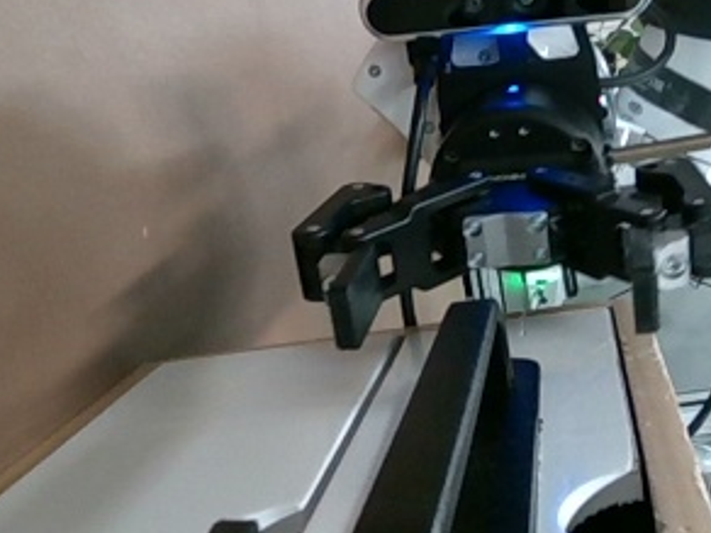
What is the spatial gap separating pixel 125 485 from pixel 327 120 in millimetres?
512

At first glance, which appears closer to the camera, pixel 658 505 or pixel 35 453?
pixel 658 505

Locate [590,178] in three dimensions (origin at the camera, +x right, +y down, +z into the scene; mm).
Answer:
(88, -33, 347)

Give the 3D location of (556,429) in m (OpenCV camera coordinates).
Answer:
(0.055, 0.044, 0.256)

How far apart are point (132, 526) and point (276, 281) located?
1.118ft

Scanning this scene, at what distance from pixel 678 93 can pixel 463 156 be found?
0.21 metres

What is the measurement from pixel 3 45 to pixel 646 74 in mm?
321

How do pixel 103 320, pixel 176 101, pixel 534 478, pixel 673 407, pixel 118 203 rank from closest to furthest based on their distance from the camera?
pixel 534 478 → pixel 673 407 → pixel 103 320 → pixel 118 203 → pixel 176 101

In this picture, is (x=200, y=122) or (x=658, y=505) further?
(x=200, y=122)

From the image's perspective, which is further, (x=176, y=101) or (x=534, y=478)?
(x=176, y=101)

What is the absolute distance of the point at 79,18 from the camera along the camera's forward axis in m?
0.39

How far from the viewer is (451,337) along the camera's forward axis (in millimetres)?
230

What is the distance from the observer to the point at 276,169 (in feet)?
2.01

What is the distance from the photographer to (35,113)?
35.2 cm

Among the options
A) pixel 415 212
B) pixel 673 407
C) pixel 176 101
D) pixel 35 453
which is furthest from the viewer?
pixel 176 101

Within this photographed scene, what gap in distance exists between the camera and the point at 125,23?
431 mm

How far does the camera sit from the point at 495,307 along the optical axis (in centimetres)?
25.4

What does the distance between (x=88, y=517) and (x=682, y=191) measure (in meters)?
0.23

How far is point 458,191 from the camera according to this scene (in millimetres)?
348

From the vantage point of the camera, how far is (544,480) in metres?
0.23

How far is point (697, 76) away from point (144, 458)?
352 mm

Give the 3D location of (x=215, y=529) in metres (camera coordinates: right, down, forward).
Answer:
(-0.023, 0.043, 0.161)

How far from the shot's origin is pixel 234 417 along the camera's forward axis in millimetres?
315
